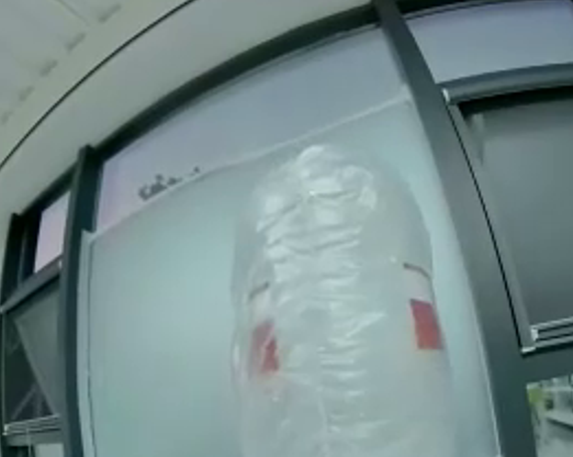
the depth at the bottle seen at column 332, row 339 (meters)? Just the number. 0.308
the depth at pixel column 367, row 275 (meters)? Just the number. 0.346
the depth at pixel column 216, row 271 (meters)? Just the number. 1.286
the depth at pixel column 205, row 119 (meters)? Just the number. 1.764
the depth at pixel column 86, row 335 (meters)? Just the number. 1.567
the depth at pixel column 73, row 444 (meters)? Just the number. 1.250
